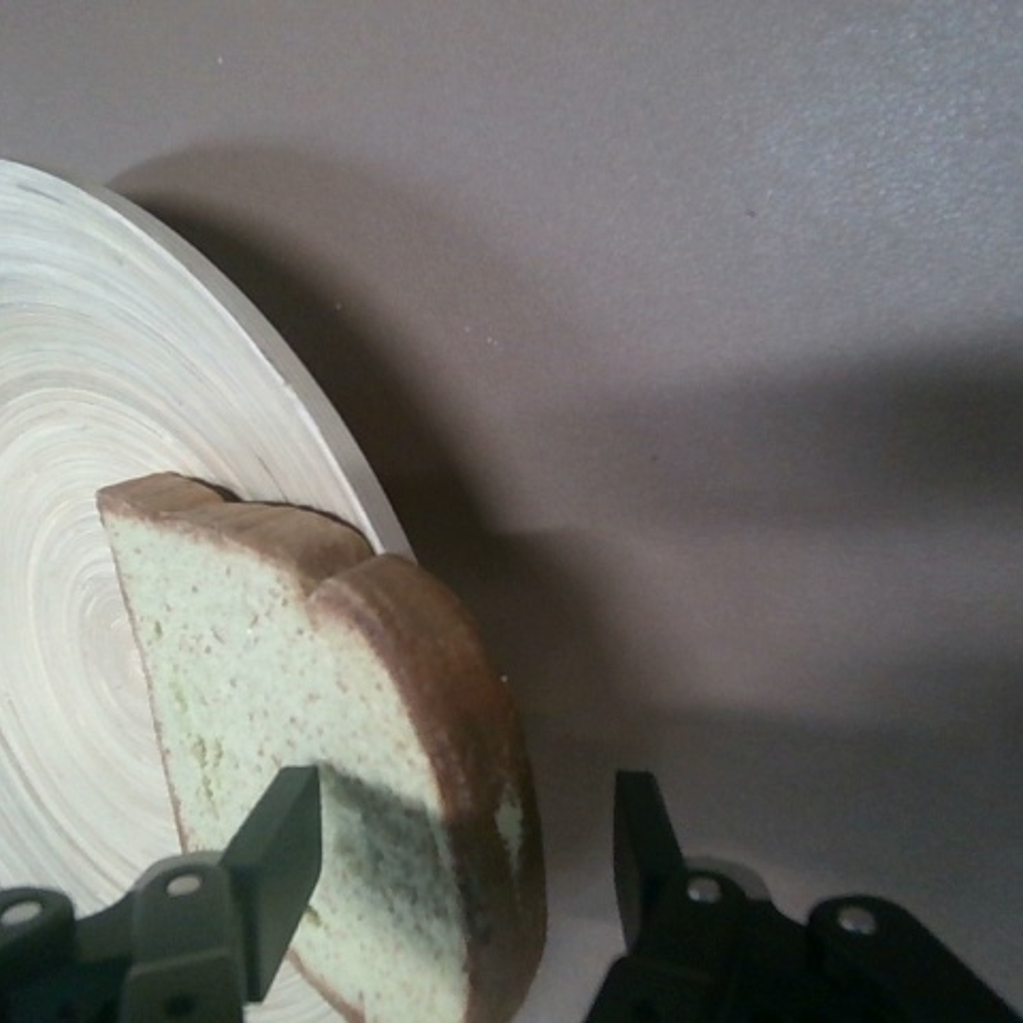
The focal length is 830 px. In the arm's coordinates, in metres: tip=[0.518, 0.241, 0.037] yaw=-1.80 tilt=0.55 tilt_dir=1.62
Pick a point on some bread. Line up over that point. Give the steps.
Bread: pixel (295, 648)
Going straight down, the gripper lands at: (471, 815)
Error right in the picture ≈ -0.025 m
Error up in the picture ≈ 0.037 m
Picture right, in the arm's axes = (cos(yaw), sin(yaw)) = (cos(-1.80), sin(-1.80)) = (-0.227, -0.974)
Picture up, in the arm's axes = (-sin(yaw), cos(yaw)) = (0.974, -0.227)
Move = error right × picture right + error up × picture up = -0.025 × (-0.227, -0.974) + 0.037 × (0.974, -0.227) = (0.042, 0.016) m
Goal = tip + move = (0.518, 0.241) + (0.042, 0.016) = (0.560, 0.257) m
Length of the move = √(0.042² + 0.016²) = 0.045 m
Lined up already (within 0.02 m)? 0.045 ≥ 0.02, so no
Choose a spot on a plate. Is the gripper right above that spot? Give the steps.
Plate: pixel (43, 350)
Going straight down, the gripper lands at: (471, 815)
Error right in the picture ≈ -0.157 m
Error up in the picture ≈ 0.087 m
Picture right, in the arm's axes = (cos(yaw), sin(yaw)) = (cos(-1.80), sin(-1.80)) = (-0.227, -0.974)
Picture up, in the arm's axes = (-sin(yaw), cos(yaw)) = (0.974, -0.227)
Move = error right × picture right + error up × picture up = -0.157 × (-0.227, -0.974) + 0.087 × (0.974, -0.227) = (0.120, 0.133) m
Goal = tip + move = (0.518, 0.241) + (0.120, 0.133) = (0.638, 0.374) m
Length of the move = √(0.120² + 0.133²) = 0.179 m
Lined up (within 0.02 m)? 0.179 ≥ 0.02, so no
